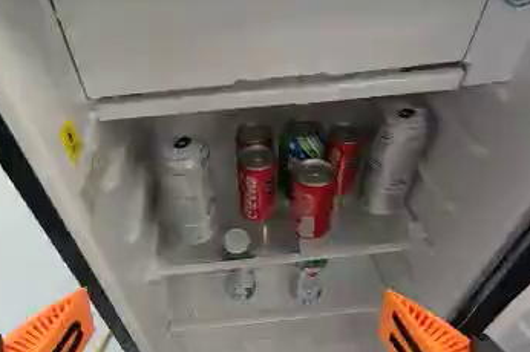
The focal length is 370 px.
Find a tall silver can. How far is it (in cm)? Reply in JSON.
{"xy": [400, 141], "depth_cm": 45.3}
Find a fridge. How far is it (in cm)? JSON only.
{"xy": [115, 11], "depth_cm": 26.0}
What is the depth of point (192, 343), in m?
0.793
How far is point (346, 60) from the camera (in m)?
0.312
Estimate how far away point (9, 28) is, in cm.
21.7
